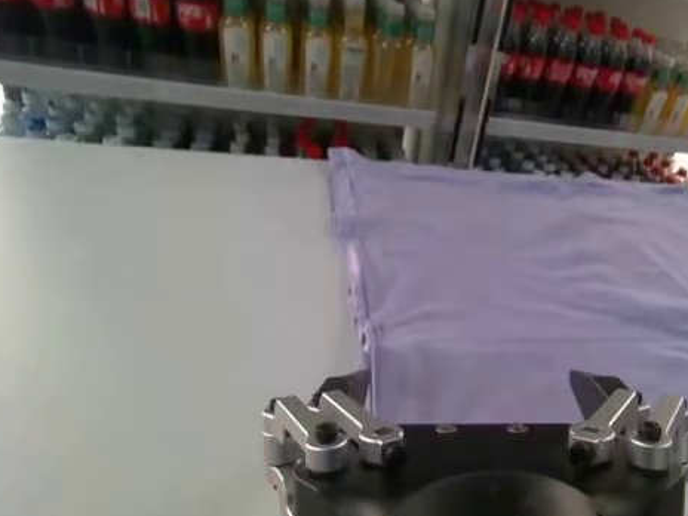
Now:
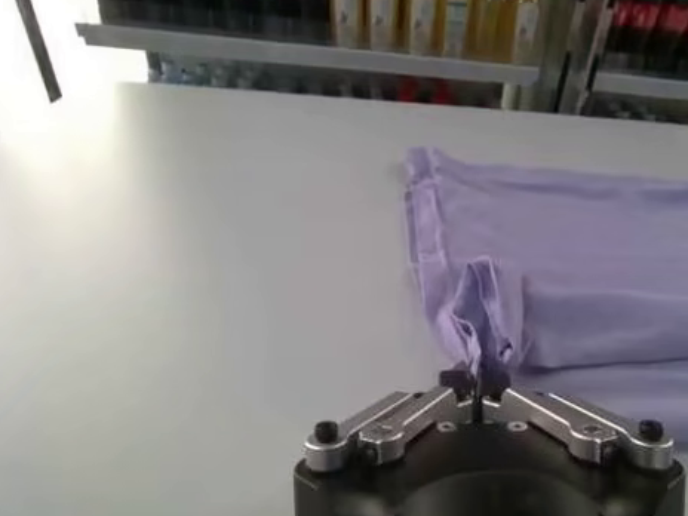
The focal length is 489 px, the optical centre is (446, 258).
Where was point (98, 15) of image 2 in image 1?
out of view
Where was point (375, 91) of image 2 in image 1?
[272, 130]
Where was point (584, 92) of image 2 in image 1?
[479, 133]
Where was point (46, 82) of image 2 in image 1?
out of view
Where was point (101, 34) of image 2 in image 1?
out of view
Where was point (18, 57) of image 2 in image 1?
out of view
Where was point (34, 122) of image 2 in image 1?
out of view
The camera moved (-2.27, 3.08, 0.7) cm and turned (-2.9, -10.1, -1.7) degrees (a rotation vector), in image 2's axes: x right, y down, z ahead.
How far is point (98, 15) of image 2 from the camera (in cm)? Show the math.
In image 1: out of view, so can't triangulate
Depth by eye: about 87.7 cm
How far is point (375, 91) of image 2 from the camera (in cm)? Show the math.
In image 1: (272, 130)
Lens distortion: small
Corrected for the turn = (272, 130) rotated by (2.9, 10.1, 1.7) degrees = (367, 106)
Shift in y = 106 - 91 = 15 px
Pixels from centre = 106 - 258 = -152 px
Depth = (focal length * move down - pixels from centre * move ahead) / shift = (489 * 3.08 - (-152) * 0.7) / 15 = (1506.12 - (-106.4)) / 15 = 1612.52 / 15 = 107.5 cm
